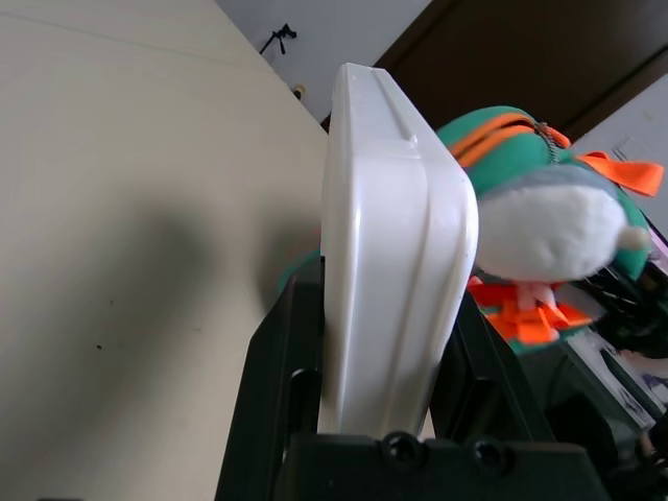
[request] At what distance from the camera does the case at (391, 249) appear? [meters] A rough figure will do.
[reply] Estimated at 0.08 meters.
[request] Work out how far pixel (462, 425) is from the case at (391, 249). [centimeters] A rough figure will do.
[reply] 4 centimeters
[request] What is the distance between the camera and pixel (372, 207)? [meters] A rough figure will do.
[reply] 0.08 meters or so.
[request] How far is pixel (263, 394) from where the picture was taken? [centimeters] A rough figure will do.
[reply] I'd say 8 centimeters.
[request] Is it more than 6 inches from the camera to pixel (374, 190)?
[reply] No.
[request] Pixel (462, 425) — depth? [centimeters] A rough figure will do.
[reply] Around 9 centimeters.
